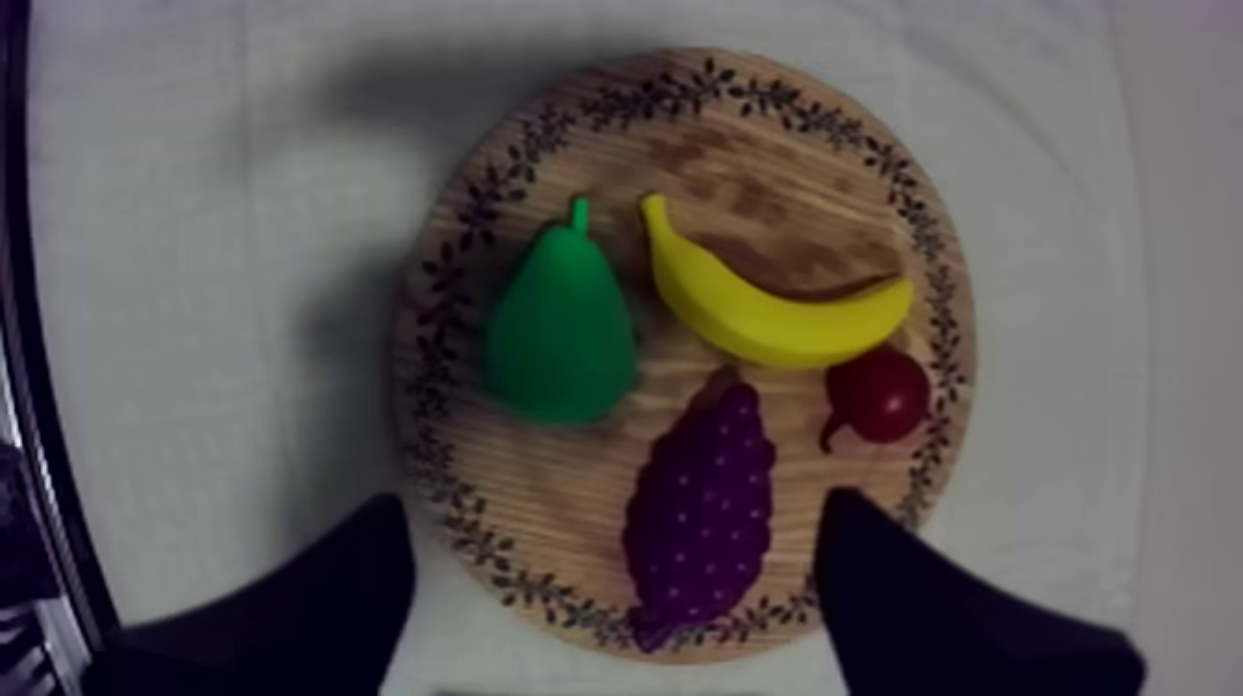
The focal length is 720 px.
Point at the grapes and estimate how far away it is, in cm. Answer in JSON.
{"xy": [703, 502], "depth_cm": 30.4}
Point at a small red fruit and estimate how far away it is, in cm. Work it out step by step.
Position in the image: (881, 397)
Edge pixels: (866, 355), (879, 443)
Size in the image = sqrt((879 - 866)^2 + (443 - 355)^2) = 89 px
True size ≈ 4.4 cm
Depth = focal length * true size / size in the image = 720 * 4.4 / 89 = 35.6 cm
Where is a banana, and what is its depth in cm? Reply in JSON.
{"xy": [777, 306], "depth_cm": 31.7}
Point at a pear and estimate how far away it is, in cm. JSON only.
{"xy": [561, 334], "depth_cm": 27.7}
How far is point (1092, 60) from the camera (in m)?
0.401
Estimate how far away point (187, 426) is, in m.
0.280
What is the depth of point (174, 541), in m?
0.283
